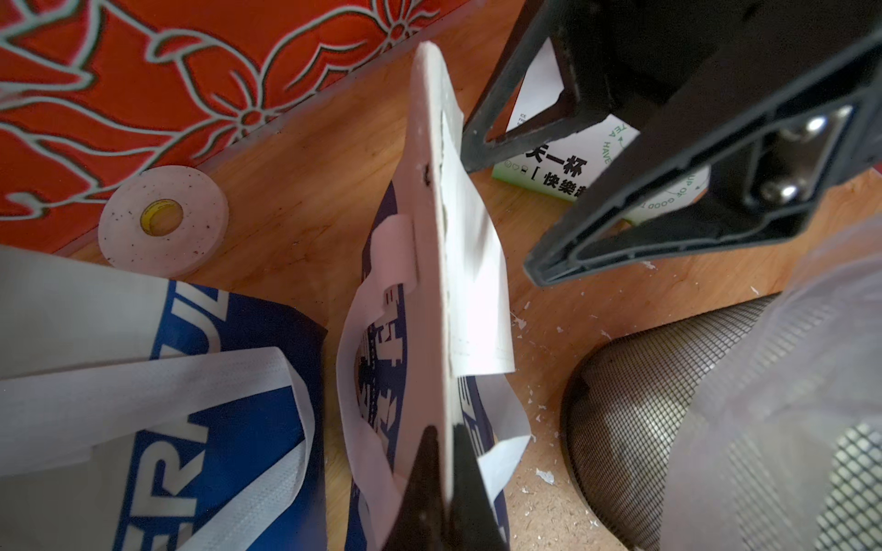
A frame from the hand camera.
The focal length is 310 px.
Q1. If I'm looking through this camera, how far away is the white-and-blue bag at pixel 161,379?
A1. 0.129 m

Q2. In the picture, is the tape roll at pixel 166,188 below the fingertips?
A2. no

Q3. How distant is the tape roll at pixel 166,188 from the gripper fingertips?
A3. 0.413 m

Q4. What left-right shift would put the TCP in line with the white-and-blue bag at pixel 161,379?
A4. left: 0.120 m

